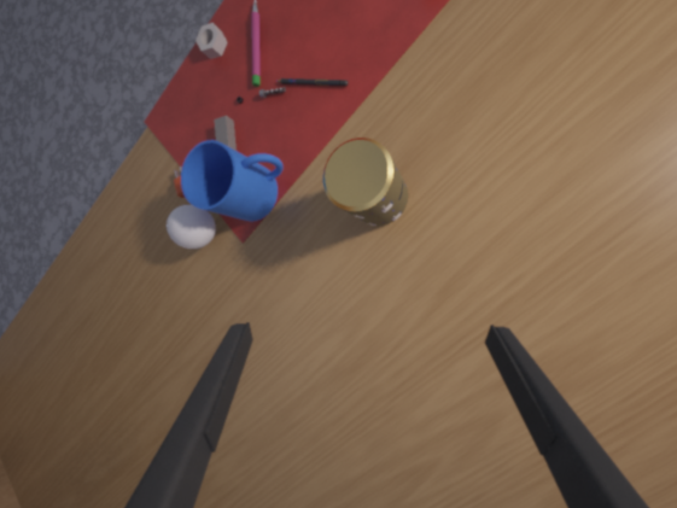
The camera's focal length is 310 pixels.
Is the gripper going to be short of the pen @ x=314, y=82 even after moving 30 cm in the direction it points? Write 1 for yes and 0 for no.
1
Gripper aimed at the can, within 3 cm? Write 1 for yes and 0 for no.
1
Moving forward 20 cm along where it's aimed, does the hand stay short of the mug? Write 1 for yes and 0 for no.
1
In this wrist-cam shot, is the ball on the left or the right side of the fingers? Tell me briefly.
Looks like left.
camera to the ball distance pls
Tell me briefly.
That's 44.3 cm.
